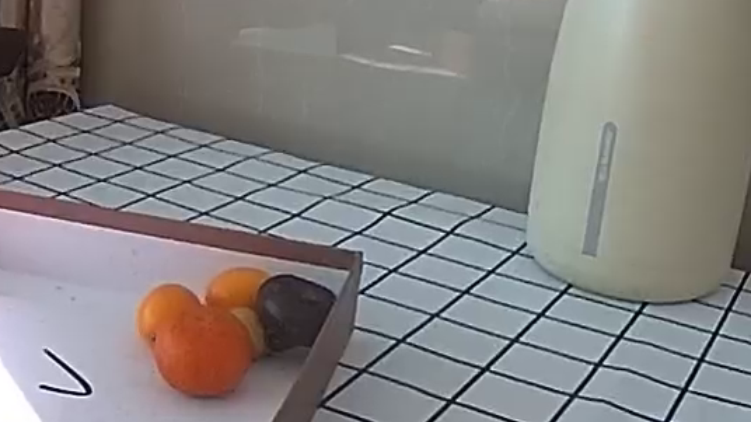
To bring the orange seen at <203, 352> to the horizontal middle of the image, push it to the right.
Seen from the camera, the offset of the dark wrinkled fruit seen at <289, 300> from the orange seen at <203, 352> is 3 cm right, 2 cm up and 4 cm forward.
